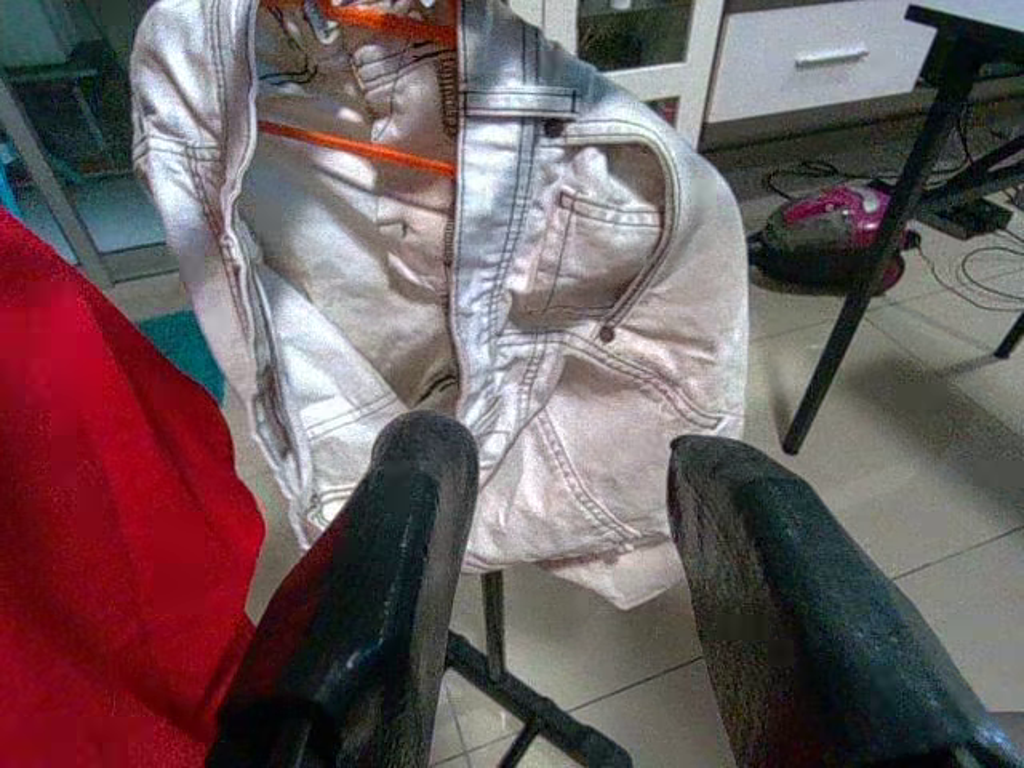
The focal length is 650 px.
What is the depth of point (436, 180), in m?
0.332
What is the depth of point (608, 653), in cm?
84.3
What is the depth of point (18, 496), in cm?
28.9
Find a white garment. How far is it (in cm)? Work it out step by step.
Location: (549, 295)
Opposite edges: (194, 304), (746, 304)
Size in the image = 746 - 194 = 552 px
Physical size ≈ 30.5 cm
Depth = focal length · physical size / size in the image = 650 · 30.5 / 552 = 35.9 cm
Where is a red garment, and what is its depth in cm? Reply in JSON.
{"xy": [133, 527], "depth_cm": 35.6}
